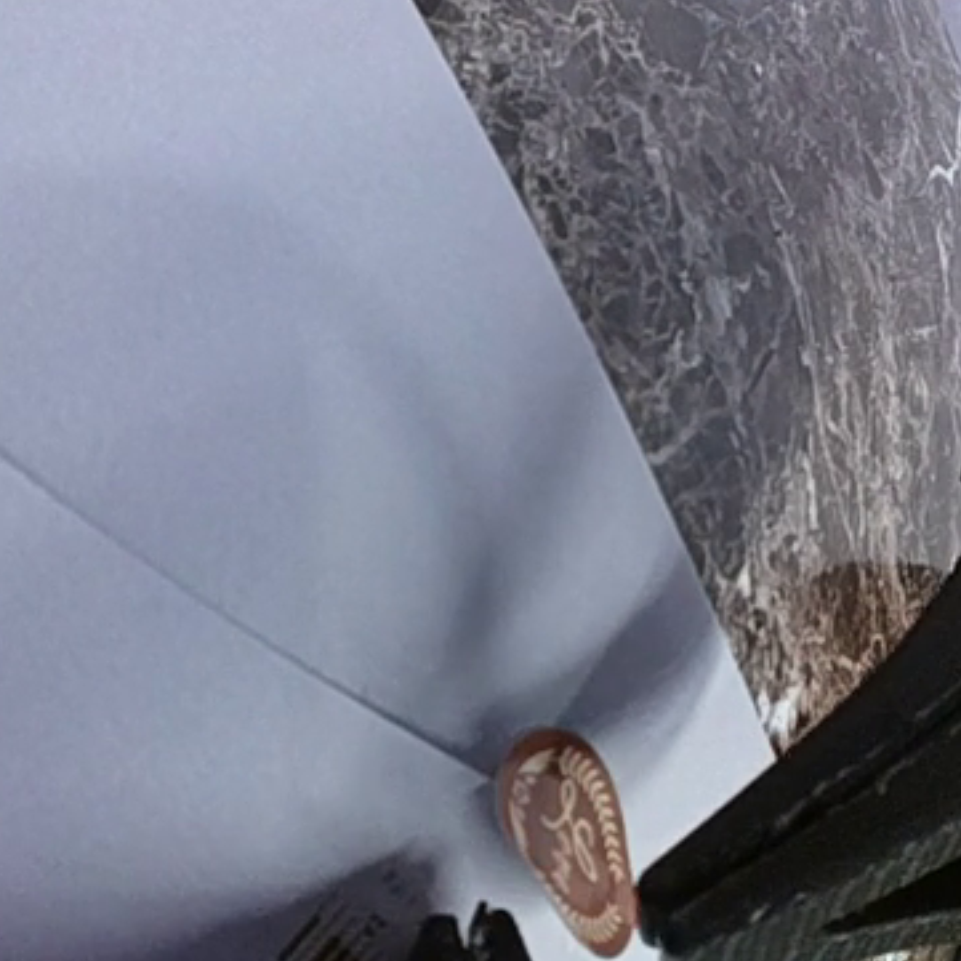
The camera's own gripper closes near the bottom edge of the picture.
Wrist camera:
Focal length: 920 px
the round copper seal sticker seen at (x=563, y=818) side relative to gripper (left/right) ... right
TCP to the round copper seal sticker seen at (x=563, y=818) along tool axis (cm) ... 1.8
